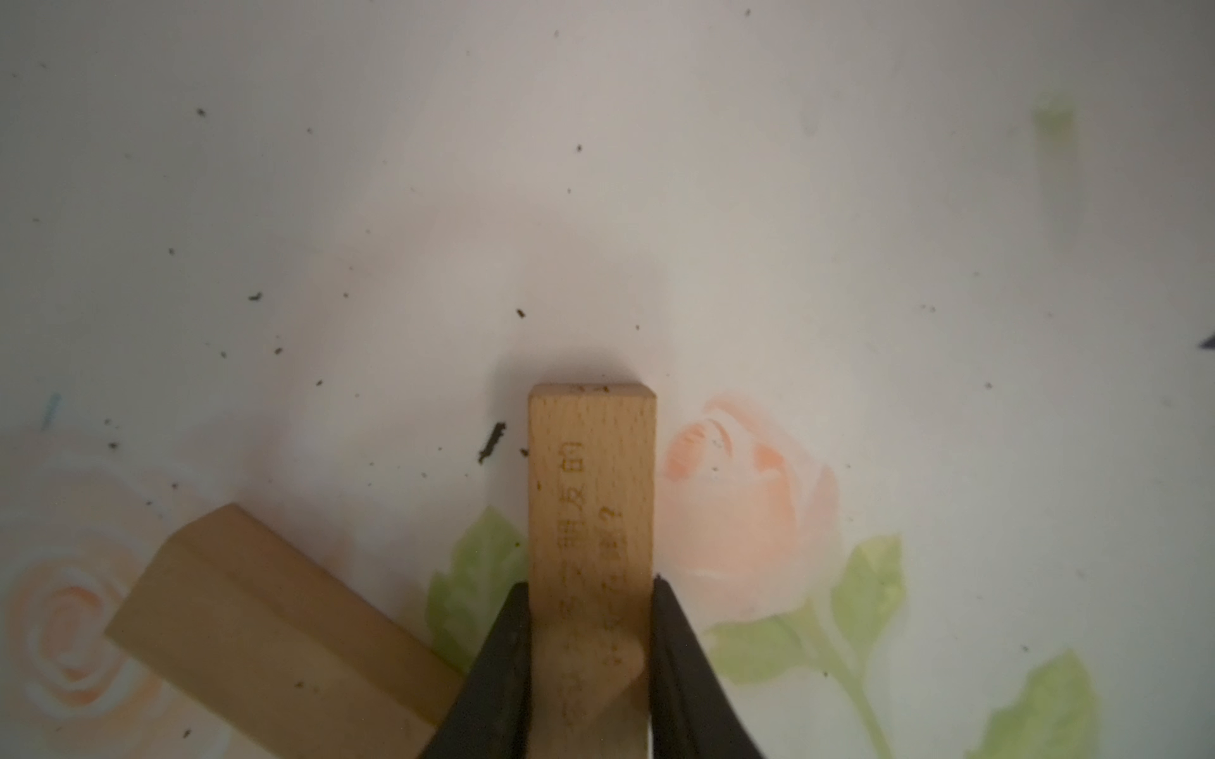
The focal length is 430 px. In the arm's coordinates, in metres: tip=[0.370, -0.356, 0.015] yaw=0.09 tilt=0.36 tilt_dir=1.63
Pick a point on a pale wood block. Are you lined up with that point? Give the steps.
Pale wood block: pixel (593, 473)
Where the gripper would land: (594, 607)
Error right in the picture ≈ -0.001 m
Error up in the picture ≈ 0.034 m
Picture right, in the arm's axes = (cos(yaw), sin(yaw)) = (cos(0.09), sin(0.09)) = (0.996, 0.090)
Picture up, in the arm's axes = (-sin(yaw), cos(yaw)) = (-0.090, 0.996)
Move = error right × picture right + error up × picture up = -0.001 × (0.996, 0.090) + 0.034 × (-0.090, 0.996) = (-0.004, 0.034) m
Goal = tip + move = (0.370, -0.356) + (-0.004, 0.034) = (0.366, -0.322) m
Length of the move = √((-0.004)² + 0.034²) = 0.034 m
Lined up (within 0.02 m)? 0.034 ≥ 0.02, so no
